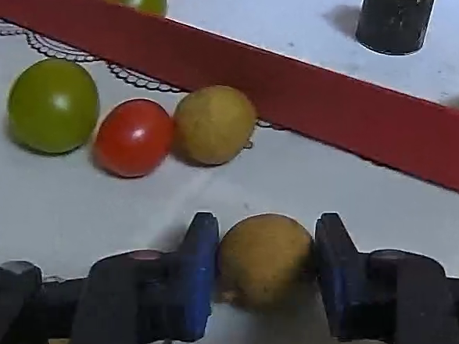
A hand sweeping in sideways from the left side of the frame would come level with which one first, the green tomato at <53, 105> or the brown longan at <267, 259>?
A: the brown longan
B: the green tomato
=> B
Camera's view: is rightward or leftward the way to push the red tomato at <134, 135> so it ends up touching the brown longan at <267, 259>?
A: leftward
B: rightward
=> B
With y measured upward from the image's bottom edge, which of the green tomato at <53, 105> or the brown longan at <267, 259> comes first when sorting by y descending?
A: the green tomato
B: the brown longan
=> A
